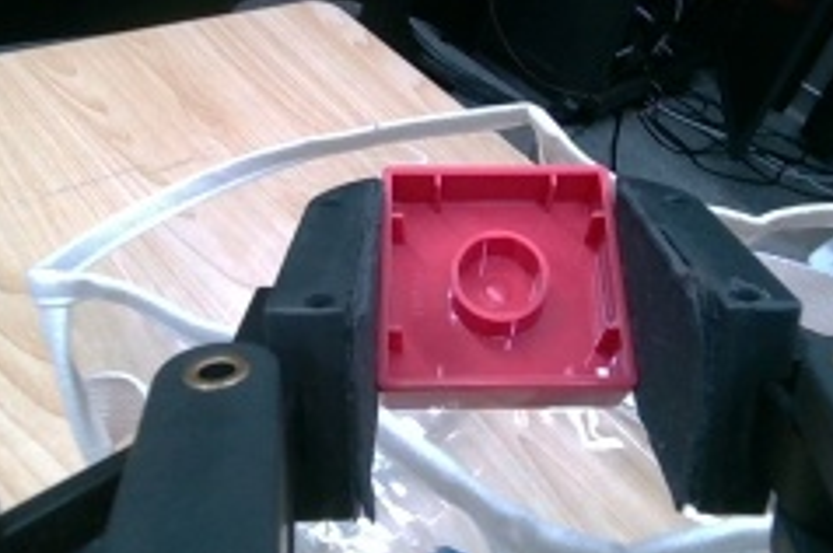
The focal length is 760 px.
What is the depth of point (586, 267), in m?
0.101
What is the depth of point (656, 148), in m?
1.897
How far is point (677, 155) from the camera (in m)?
1.900
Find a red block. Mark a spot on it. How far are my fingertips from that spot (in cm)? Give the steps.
Where the fingertips would meet: at (496, 230), depth: about 11.2 cm
Red block: at (498, 285), depth: about 9.8 cm
Ahead = object depth - fingertip depth = 9.8 - 11.2 = -1.4 cm
Right of the fingertips: about -0.1 cm
Down from the fingertips: about 0.6 cm
Distance = sqrt(ahead^2 + right^2 + down^2) = sqrt((-1.4)^2 + (-0.1)^2 + 0.6^2) = 1.5 cm
